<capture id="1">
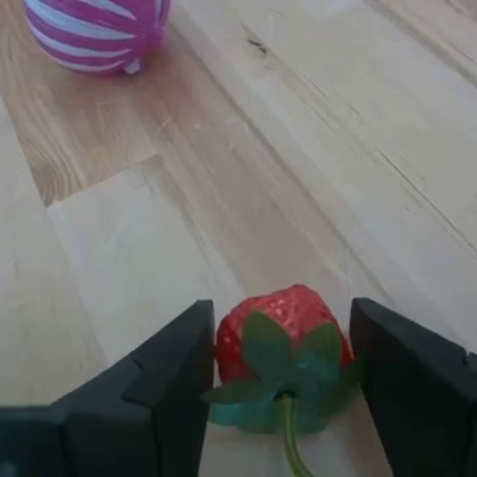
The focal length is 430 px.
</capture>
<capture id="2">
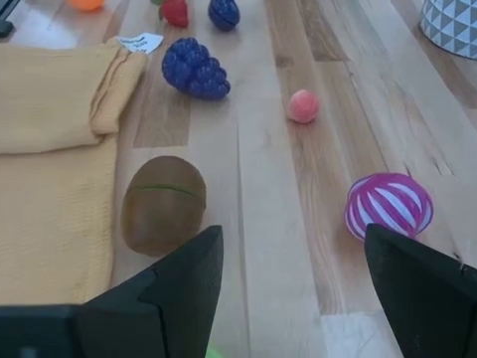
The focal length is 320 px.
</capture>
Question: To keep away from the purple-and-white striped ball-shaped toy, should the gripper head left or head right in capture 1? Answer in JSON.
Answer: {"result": "right"}

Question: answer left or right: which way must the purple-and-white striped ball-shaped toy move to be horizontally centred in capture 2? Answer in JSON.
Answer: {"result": "left"}

